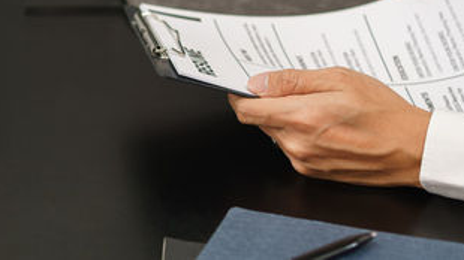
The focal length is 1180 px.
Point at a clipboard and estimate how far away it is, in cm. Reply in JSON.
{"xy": [166, 53], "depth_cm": 73.8}
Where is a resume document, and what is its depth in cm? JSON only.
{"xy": [361, 41], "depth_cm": 84.8}
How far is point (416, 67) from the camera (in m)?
0.818
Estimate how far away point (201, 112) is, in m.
0.845
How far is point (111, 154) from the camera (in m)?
0.788
